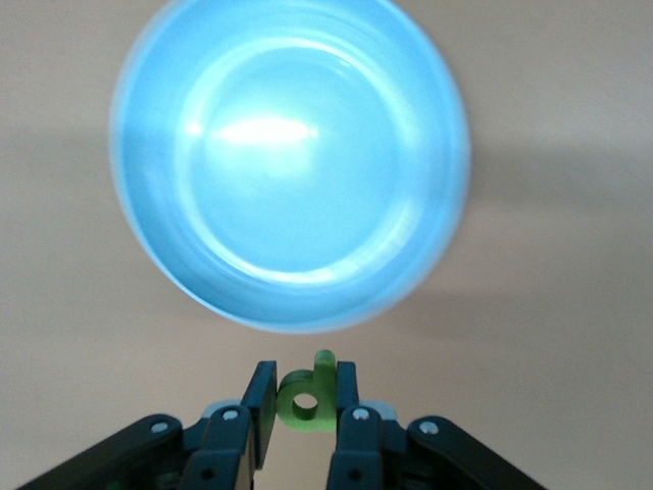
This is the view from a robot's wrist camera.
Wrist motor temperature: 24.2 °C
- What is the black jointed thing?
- A two-fingered gripper
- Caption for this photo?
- Green piece held near a blue dish
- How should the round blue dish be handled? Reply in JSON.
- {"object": "round blue dish", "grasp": "pinch the rim", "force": "gentle", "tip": "keep it level when lifting"}
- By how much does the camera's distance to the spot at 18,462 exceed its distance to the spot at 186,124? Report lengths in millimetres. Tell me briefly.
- About 98 mm.
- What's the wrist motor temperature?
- 24.2 °C
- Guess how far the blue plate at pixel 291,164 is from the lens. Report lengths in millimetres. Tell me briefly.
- It's roughly 240 mm from the lens.
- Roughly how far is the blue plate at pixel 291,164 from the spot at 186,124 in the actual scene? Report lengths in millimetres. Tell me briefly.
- Around 69 mm, point to point.
